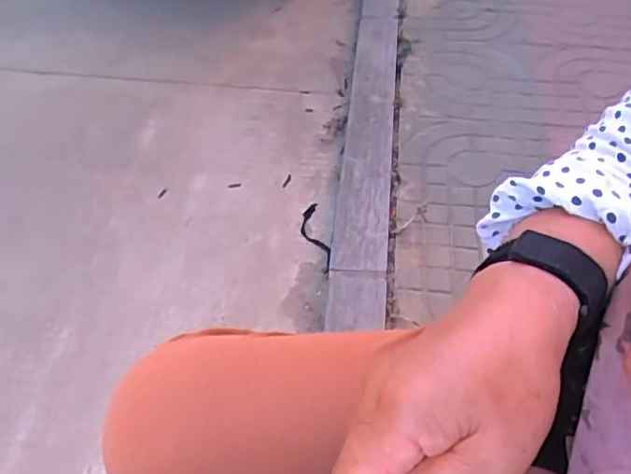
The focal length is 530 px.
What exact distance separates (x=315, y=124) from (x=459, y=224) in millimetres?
548

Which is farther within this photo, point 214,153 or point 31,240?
point 214,153

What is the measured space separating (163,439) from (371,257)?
64.4 cm

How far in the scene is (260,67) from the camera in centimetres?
157.5

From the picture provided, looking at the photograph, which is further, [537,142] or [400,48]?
[400,48]

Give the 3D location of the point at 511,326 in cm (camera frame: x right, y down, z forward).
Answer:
(8.8, 4.0, 23.9)

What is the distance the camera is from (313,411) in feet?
1.19

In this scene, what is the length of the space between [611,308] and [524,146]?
38.22 inches

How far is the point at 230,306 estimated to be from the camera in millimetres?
1067

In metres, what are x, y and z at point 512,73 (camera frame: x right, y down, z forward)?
(0.491, -0.407, 1.323)

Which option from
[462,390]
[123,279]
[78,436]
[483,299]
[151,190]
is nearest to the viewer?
[462,390]

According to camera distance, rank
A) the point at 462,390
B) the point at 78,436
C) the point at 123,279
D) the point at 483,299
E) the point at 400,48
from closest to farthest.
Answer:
the point at 462,390, the point at 483,299, the point at 78,436, the point at 123,279, the point at 400,48

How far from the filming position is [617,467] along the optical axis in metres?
0.22

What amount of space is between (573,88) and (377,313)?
0.81 meters

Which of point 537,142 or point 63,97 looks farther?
point 63,97

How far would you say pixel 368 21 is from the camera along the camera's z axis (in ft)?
5.03

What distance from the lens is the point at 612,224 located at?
26.3 cm

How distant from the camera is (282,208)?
48.29 inches

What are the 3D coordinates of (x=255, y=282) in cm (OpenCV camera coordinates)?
(-12.3, 9.3, 109.0)

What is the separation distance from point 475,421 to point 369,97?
1.14 metres

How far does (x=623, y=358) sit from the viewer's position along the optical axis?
0.24 meters

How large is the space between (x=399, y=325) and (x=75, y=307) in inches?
25.62

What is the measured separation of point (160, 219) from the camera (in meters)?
1.22
